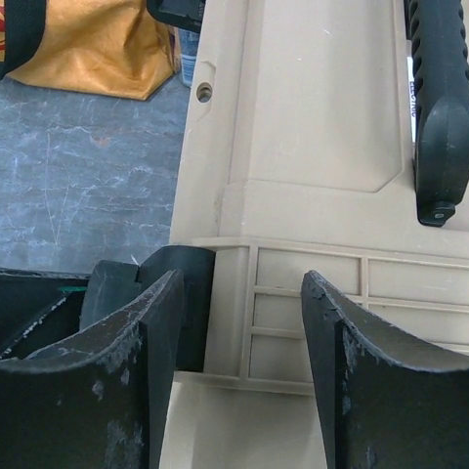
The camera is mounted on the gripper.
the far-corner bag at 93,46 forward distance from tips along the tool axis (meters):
0.322
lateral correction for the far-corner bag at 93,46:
left
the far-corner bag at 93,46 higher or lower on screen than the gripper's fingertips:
higher
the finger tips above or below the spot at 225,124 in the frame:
below
